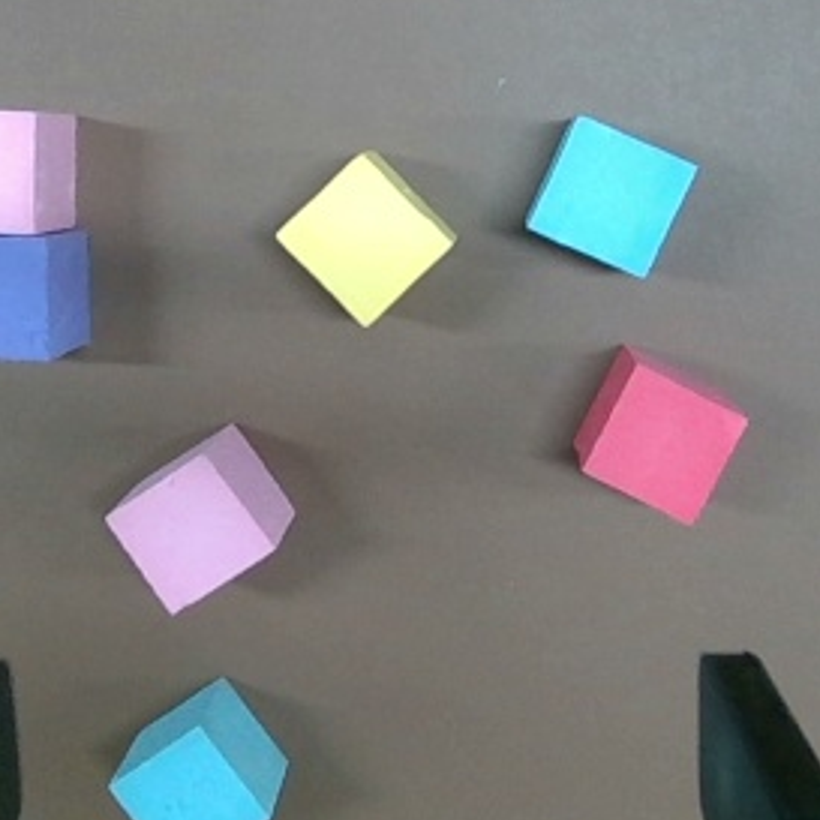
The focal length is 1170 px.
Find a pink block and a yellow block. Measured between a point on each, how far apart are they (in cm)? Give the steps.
Pink block: pixel (211, 512), depth ≈ 56.3 cm
Yellow block: pixel (364, 235), depth ≈ 55.1 cm
Gap in the image plane ≈ 15.3 cm
Depth gap = 56.3 − 55.1 = 1.2 cm
Straight-line distance = √(gap in the image plane² + depth gap²) = √(15.3² + 1.2²) = 15.3 cm
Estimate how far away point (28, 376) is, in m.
0.63
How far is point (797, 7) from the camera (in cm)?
58.7
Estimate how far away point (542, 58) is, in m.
0.60
